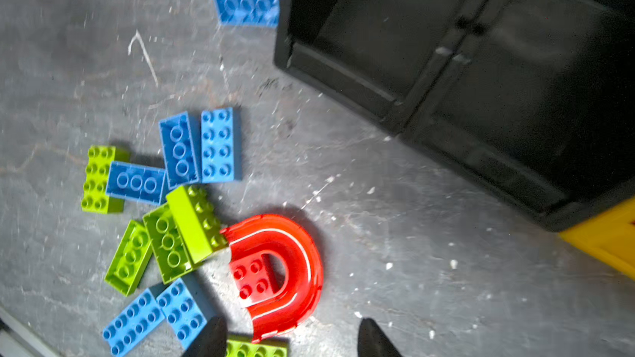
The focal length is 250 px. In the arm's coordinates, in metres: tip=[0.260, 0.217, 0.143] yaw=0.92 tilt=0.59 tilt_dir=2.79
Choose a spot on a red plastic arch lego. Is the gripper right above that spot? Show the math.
Red plastic arch lego: pixel (299, 256)
Spot straight below the gripper: (319, 261)
Gap right in the picture ≈ -0.017 m
Gap up in the picture ≈ 0.004 m
Picture right, in the arm's axes = (cos(yaw), sin(yaw)) = (cos(0.92), sin(0.92)) = (0.606, 0.796)
Picture up, in the arm's axes = (-sin(yaw), cos(yaw)) = (-0.796, 0.606)
Move = gap right · picture right + gap up · picture up = -0.017 · (0.606, 0.796) + 0.004 · (-0.796, 0.606) = (-0.013, -0.011) m
Goal = tip + move = (0.260, 0.217) + (-0.013, -0.011) = (0.247, 0.206) m
Length of the move = √((-0.013)² + (-0.011)²) = 0.017 m
Lined up (within 0.02 m)? 0.017 < 0.02, so yes
